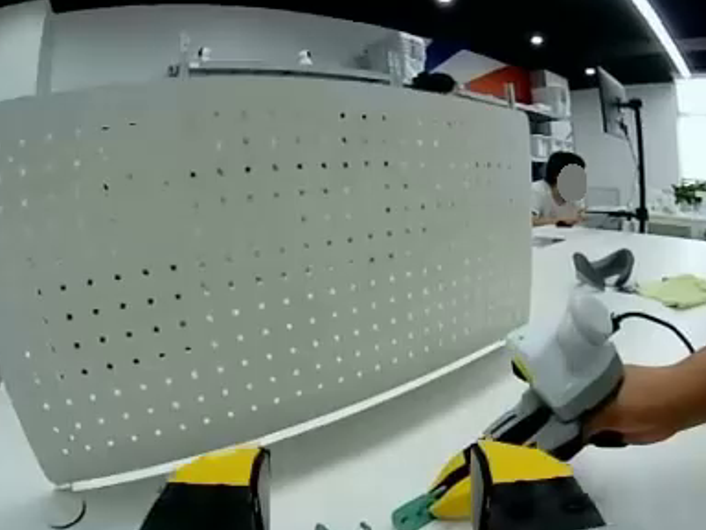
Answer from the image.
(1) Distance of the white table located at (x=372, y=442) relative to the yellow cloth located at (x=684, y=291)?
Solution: 31.9 inches.
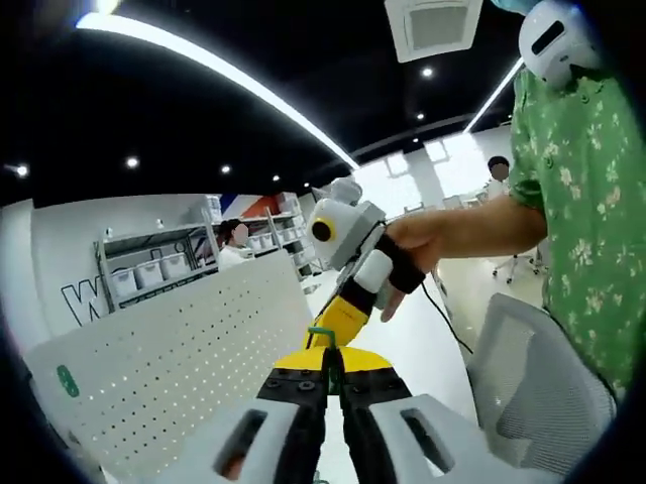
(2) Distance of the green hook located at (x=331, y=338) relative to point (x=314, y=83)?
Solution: 122.7 inches.
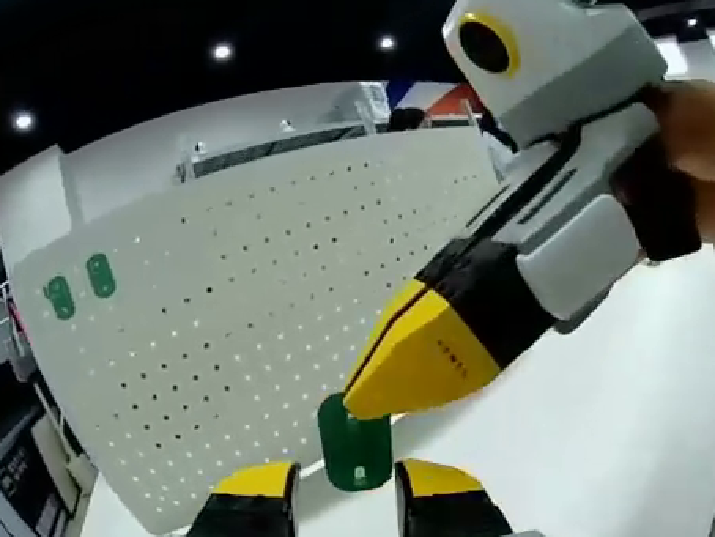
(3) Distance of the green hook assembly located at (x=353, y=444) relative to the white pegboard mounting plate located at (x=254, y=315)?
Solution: 10.3 inches.
